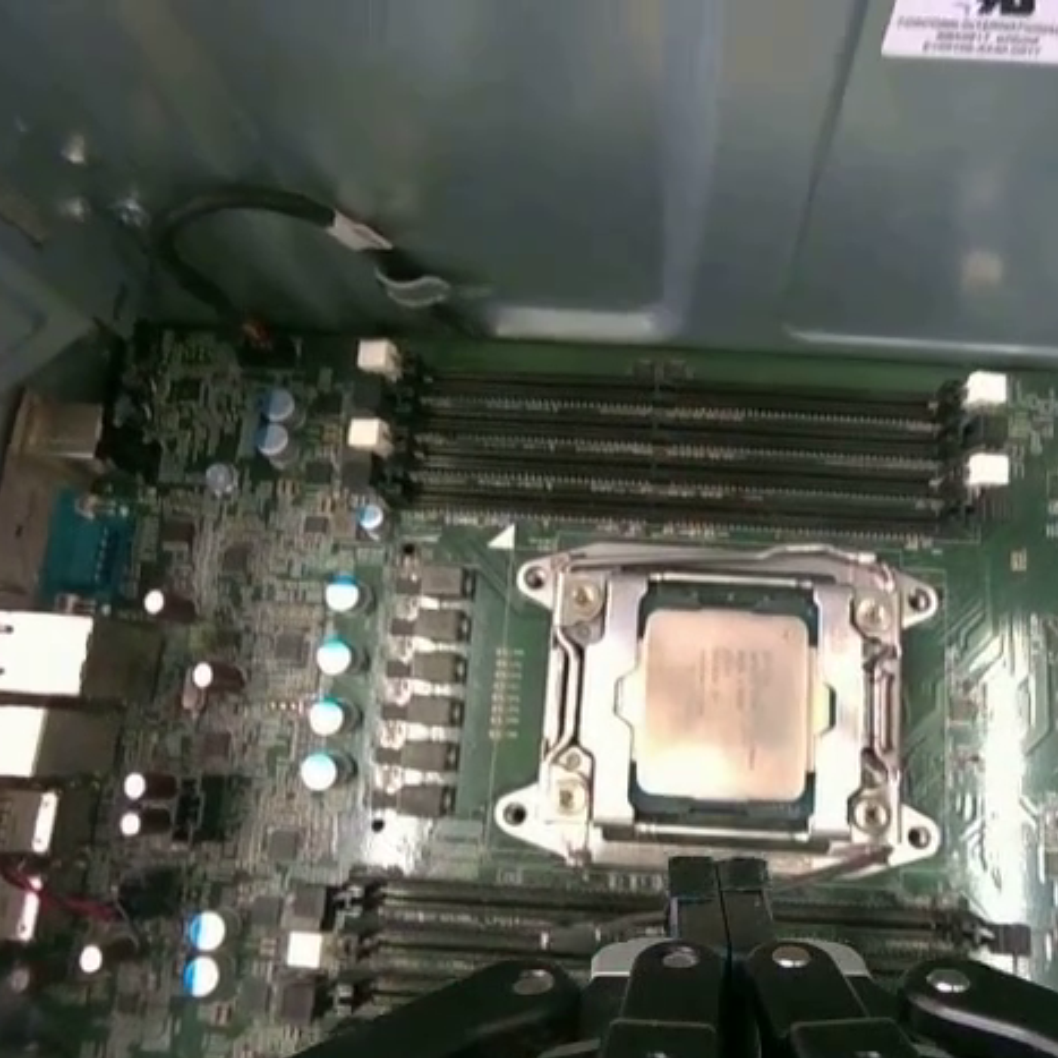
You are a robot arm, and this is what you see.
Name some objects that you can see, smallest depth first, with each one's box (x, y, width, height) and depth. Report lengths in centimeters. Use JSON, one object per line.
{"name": "blue capacitor", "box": [181, 956, 41, 43], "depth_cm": 19.4}
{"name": "black RAM slot", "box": [367, 924, 174, 34], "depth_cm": 20.0}
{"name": "metal CPU socket bracket", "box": [494, 544, 446, 330], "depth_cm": 20.6}
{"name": "blue capacitor", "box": [356, 503, 29, 36], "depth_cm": 21.6}
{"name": "blue capacitor", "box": [258, 387, 41, 37], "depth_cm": 22.2}
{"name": "black RAM slot", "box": [410, 487, 532, 50], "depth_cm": 22.3}
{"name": "black RAM slot", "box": [421, 451, 519, 50], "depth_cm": 22.5}
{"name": "black RAM slot", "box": [394, 412, 558, 46], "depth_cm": 22.6}
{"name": "black RAM slot", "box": [399, 403, 543, 46], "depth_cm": 22.7}

